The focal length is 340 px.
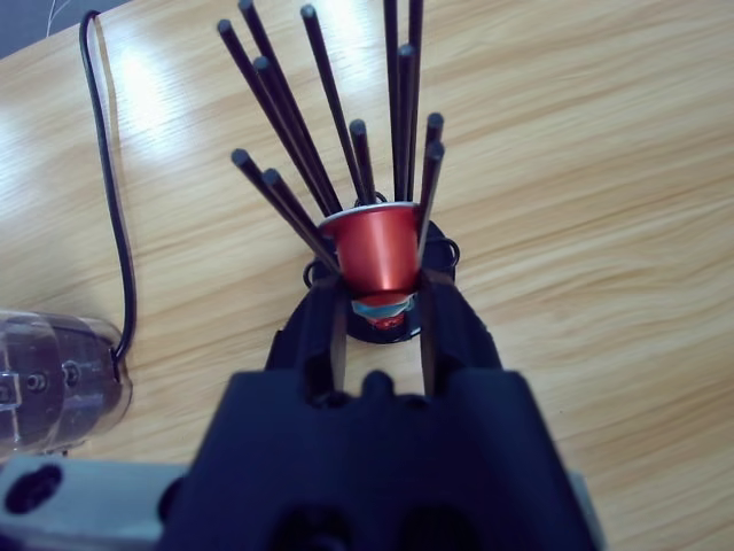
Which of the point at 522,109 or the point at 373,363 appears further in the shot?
the point at 522,109

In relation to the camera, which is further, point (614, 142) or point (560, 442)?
point (614, 142)

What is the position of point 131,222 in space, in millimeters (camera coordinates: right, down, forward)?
(-211, -60, 292)

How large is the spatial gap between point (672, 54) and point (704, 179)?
0.387 feet

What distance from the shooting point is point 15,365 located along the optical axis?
187mm

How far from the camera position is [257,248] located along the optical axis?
0.279 metres

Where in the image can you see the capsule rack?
(405, 126)

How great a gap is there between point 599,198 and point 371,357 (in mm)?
217

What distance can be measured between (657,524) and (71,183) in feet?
1.775

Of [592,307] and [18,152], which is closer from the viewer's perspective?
[592,307]

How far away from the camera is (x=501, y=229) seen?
268 mm

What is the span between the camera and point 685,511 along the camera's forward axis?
226 millimetres

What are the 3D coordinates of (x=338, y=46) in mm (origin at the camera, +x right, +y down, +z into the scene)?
(-34, -220, 305)

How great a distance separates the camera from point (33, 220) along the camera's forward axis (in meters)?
0.300

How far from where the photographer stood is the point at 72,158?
30.7 centimetres

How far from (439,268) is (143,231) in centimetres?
25.0

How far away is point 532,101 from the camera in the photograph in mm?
283

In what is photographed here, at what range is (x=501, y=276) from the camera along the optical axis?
0.858 ft
